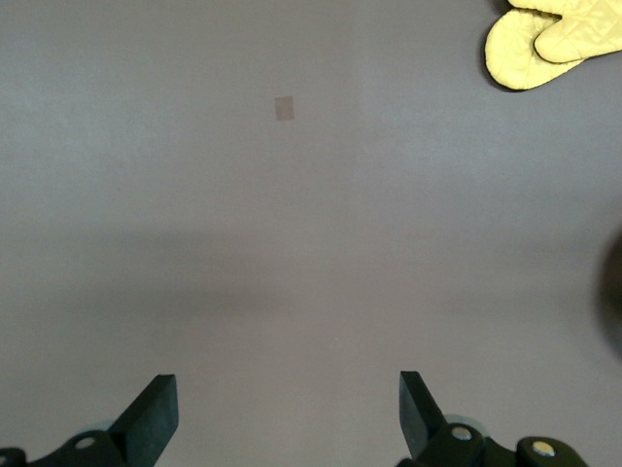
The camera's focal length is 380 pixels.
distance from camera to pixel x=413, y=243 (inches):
21.0
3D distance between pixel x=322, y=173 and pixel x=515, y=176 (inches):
10.6
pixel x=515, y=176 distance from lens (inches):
20.4
